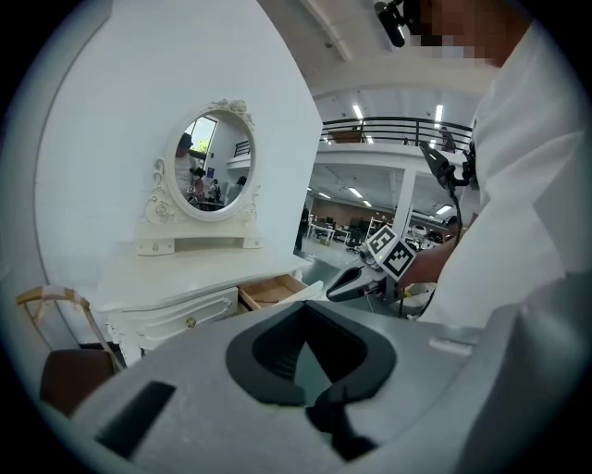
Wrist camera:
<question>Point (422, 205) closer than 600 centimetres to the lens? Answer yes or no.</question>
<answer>yes</answer>
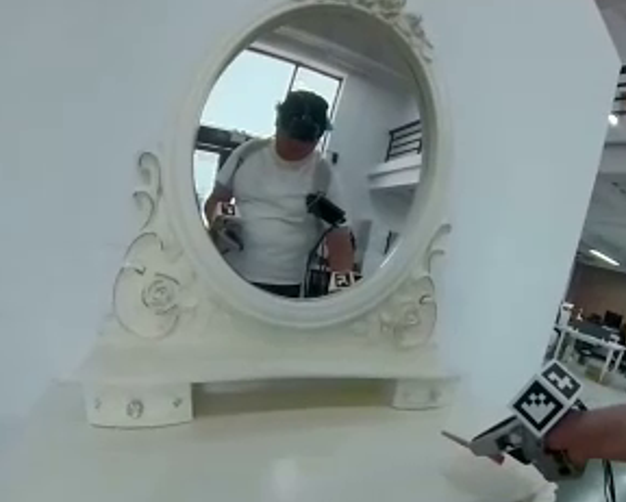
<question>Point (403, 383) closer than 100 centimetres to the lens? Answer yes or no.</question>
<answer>yes</answer>
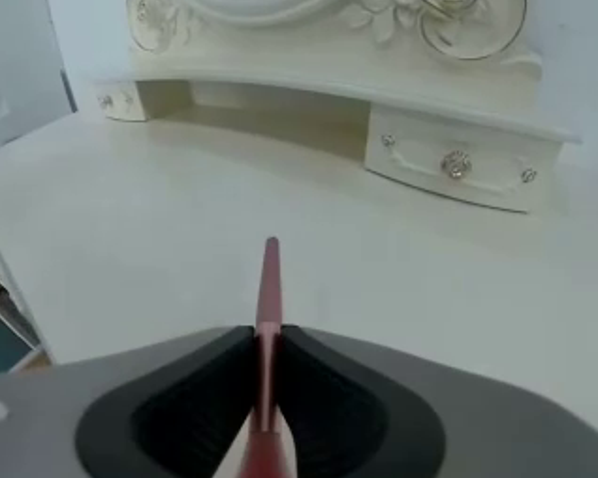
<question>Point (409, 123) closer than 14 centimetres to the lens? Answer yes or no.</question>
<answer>no</answer>
